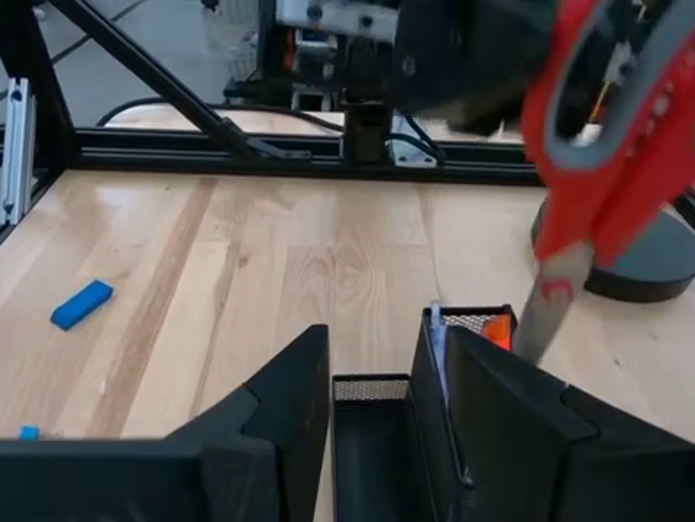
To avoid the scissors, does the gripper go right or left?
left
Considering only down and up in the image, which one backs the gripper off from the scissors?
down
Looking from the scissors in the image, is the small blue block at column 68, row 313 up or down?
down
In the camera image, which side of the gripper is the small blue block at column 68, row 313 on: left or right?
left
